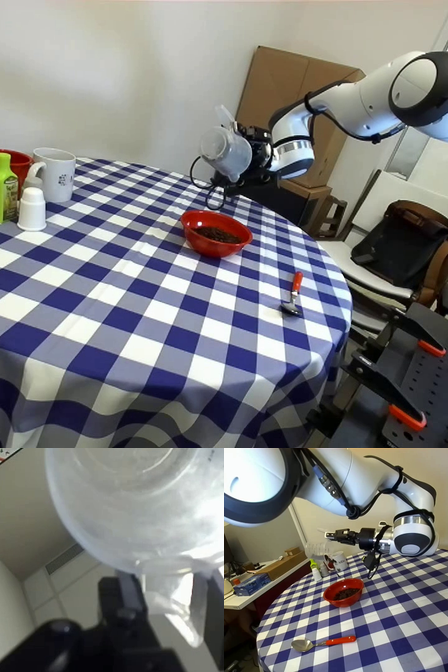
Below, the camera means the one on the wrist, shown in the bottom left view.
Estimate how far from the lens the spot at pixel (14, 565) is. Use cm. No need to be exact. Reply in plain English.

From the lens, the spot at pixel (14, 565) is about 400 cm away.

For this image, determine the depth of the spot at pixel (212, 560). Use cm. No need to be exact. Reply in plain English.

The spot at pixel (212, 560) is at a depth of 16 cm.

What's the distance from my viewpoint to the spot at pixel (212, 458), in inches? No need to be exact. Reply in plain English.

The camera is separated from the spot at pixel (212, 458) by 6 in.

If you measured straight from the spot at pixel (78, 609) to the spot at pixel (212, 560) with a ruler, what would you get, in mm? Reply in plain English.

The actual distance between the spot at pixel (78, 609) and the spot at pixel (212, 560) is close to 3510 mm.

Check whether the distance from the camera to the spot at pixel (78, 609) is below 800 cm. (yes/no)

yes

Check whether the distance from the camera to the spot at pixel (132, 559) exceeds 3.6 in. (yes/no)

yes

